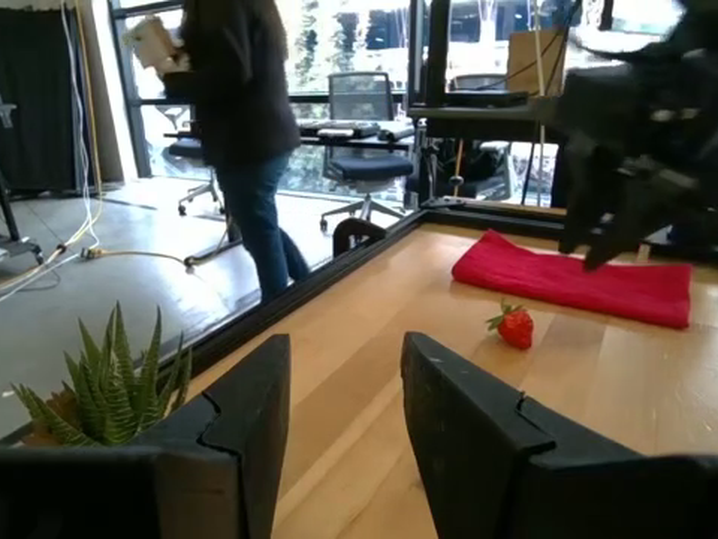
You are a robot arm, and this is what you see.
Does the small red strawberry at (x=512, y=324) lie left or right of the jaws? right
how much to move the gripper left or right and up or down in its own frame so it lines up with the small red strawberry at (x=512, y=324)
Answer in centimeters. 18.4 cm to the right / 14.4 cm down
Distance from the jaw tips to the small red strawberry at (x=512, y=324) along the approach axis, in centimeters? 31.6 cm
